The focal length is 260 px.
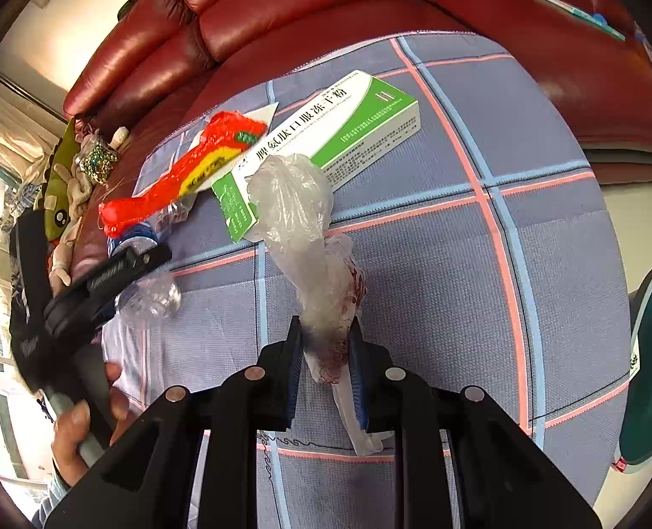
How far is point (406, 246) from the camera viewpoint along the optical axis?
0.154 m

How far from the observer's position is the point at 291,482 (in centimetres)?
13.4

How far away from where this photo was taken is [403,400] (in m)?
0.064

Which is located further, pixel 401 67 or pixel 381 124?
pixel 401 67

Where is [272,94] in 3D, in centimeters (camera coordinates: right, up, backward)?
(-6.4, 20.4, -26.1)

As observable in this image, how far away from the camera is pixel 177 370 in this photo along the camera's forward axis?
19.9 cm

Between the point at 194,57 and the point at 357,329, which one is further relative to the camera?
the point at 194,57

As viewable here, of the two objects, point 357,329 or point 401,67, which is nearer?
point 357,329

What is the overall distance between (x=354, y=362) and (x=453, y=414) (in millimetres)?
40

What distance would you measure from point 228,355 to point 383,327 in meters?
0.119

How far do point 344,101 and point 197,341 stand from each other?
22.8cm

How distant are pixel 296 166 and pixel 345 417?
0.443ft

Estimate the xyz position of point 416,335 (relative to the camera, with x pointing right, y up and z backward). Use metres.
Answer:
(0.051, -0.040, -0.137)

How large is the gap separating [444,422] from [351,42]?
0.542 metres

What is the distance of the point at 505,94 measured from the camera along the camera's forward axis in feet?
0.491

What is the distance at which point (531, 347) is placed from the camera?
10.7 cm

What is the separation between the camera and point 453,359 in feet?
0.410

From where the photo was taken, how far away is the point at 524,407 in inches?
3.85

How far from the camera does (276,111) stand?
24.9 cm

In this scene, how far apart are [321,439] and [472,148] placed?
0.730 ft

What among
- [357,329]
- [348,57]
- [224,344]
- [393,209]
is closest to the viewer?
[357,329]

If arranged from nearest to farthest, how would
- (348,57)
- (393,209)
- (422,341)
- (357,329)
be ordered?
(357,329) → (422,341) → (393,209) → (348,57)

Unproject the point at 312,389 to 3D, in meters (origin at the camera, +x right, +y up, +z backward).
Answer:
(-0.008, -0.078, -0.150)
